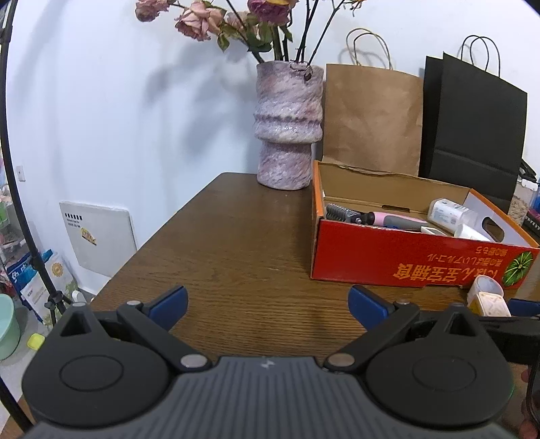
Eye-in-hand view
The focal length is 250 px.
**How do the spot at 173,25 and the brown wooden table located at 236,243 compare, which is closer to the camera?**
the brown wooden table located at 236,243

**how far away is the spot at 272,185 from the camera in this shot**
18.9in

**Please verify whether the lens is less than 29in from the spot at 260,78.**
yes

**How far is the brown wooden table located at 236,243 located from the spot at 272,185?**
7.9in

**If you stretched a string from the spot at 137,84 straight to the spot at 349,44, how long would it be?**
21.0in

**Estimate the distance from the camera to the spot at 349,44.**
16.3in

